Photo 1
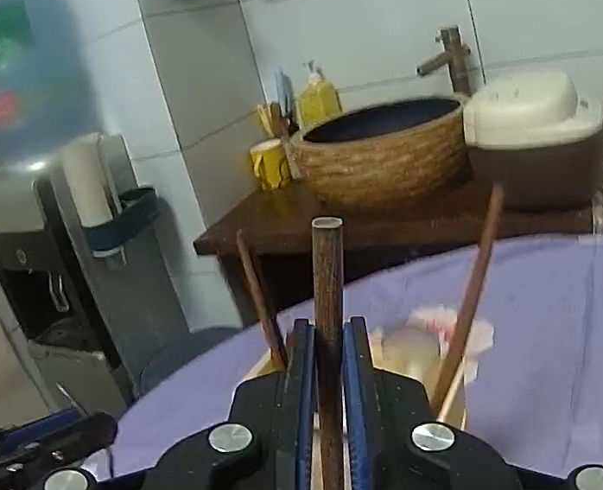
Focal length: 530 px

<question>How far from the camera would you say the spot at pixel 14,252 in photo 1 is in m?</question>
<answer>Around 1.07 meters.</answer>
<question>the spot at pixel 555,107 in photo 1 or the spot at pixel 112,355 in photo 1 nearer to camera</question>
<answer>The spot at pixel 555,107 in photo 1.</answer>
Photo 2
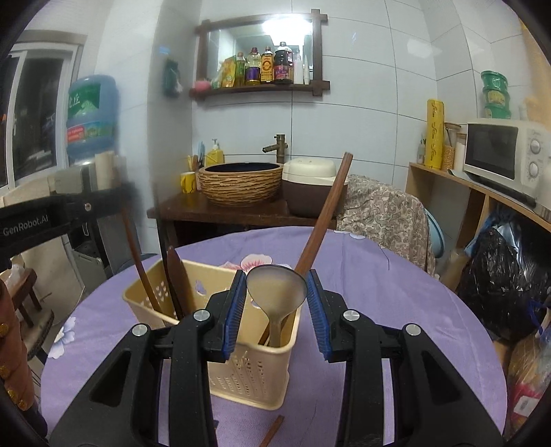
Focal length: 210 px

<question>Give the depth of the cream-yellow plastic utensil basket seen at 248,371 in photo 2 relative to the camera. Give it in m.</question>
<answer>Around 0.13 meters.</answer>
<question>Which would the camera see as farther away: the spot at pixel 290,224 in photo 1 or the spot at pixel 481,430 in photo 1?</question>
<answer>The spot at pixel 290,224 in photo 1.</answer>
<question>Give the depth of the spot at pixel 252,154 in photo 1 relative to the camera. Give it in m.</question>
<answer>Around 1.31 meters.</answer>
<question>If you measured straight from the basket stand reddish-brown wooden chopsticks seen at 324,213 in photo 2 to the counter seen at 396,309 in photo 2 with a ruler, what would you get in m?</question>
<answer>Around 0.27 meters.</answer>
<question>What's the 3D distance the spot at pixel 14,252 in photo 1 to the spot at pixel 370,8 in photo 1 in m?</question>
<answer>Around 1.01 meters.</answer>
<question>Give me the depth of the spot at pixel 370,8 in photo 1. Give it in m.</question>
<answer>Around 1.19 meters.</answer>
